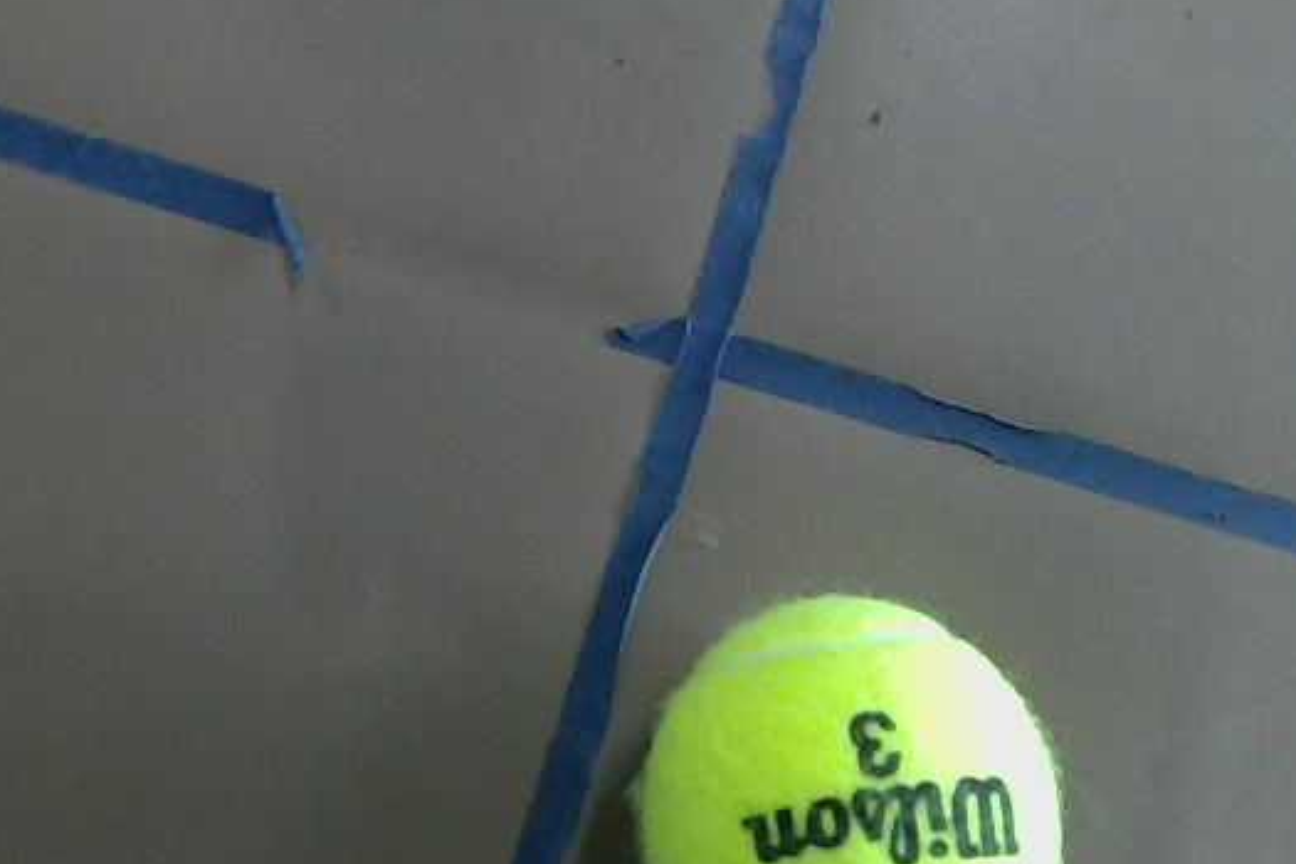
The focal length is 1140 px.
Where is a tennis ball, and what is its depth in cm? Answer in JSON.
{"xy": [850, 773], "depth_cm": 16.6}
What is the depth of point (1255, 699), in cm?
23.6
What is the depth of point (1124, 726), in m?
0.233
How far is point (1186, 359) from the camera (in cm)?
24.2
